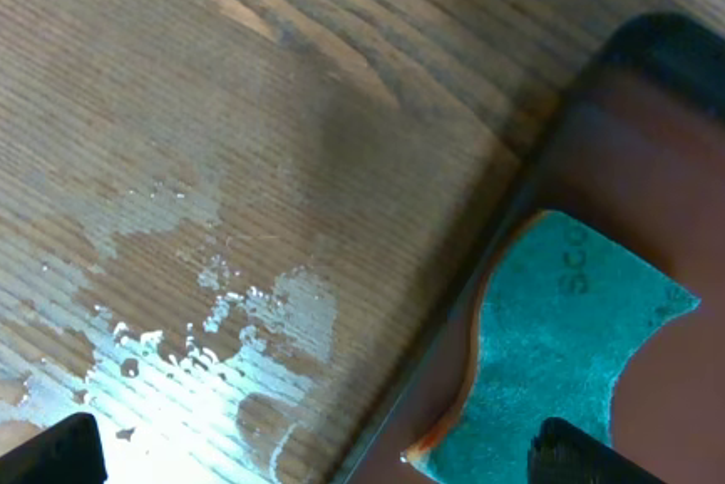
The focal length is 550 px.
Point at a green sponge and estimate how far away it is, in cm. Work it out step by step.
Location: (578, 302)
Edges: (476, 329), (608, 415)
Apparent size = √((608 − 476)² + (415 − 329)²) = 158 px
Actual size ≈ 6.2 cm
Depth = focal length × actual size ÷ apparent size = 550 × 6.2 ÷ 158 = 21.6 cm
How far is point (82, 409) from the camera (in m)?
0.238
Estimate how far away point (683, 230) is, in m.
0.238
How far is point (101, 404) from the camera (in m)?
0.238
